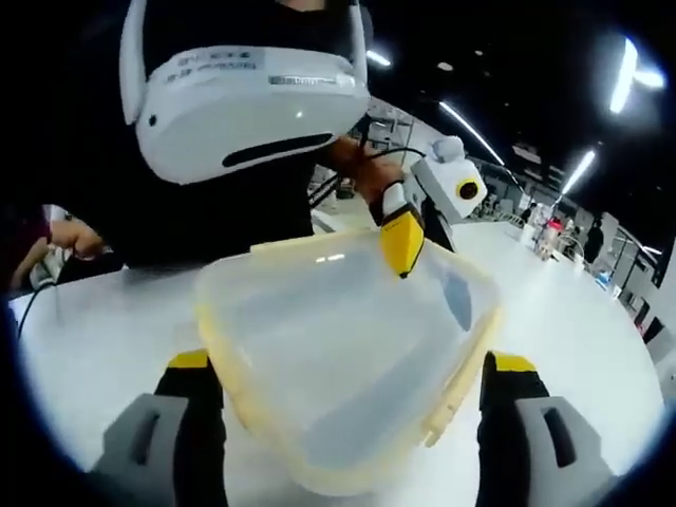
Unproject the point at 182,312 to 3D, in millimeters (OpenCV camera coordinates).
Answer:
(-155, 51, 157)

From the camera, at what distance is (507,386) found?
0.200 ft

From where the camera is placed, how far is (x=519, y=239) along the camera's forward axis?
88.2 cm

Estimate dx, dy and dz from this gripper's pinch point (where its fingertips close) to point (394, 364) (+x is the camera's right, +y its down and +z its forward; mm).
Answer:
(25, 34, 39)

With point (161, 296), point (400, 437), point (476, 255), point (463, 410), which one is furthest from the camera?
point (476, 255)

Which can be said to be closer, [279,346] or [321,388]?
[321,388]

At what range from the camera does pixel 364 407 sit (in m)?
0.129

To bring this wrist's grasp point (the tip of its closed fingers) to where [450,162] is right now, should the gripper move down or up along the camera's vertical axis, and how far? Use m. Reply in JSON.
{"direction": "up", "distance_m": 0.156}

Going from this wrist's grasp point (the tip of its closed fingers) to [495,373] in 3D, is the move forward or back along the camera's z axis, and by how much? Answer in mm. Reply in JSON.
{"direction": "back", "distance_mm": 56}

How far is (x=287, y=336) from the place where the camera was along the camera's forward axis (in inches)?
6.71

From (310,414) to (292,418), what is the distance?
0.48 inches

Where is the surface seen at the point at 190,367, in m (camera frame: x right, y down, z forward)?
(-0.068, 0.047, 0.068)

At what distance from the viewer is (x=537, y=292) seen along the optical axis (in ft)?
1.229

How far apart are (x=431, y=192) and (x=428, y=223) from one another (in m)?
0.041

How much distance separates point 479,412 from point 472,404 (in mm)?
11

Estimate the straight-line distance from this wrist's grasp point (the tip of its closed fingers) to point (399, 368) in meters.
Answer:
0.059

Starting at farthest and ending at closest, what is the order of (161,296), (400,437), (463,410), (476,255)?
(476,255), (161,296), (463,410), (400,437)

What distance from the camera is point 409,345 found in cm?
18.8

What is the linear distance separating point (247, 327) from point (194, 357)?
9.1cm

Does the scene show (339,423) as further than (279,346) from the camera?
No

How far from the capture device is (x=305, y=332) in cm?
18.0

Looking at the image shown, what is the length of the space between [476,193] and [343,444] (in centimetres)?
26.0

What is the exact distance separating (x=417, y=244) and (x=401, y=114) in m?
4.894

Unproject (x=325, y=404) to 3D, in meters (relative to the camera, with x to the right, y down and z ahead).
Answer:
(-0.017, 0.099, 0.126)

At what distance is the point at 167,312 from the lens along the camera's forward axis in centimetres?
14.9

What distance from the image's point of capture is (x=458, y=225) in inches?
27.70
